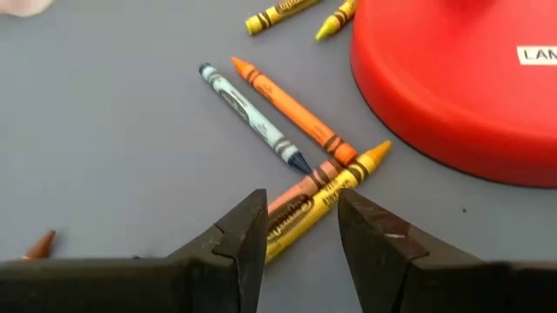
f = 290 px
Query: Which object has the larger distance to the gripper's fingertips, the blue crayon at (248, 113) or the yellow crayon at (349, 174)?
(A) the blue crayon
(B) the yellow crayon
Result: A
Query: In this photo, which way must the orange crayon at (291, 109) travel vertically to reach the yellow crayon at (349, 174): up or down?
(A) up
(B) down
Result: B
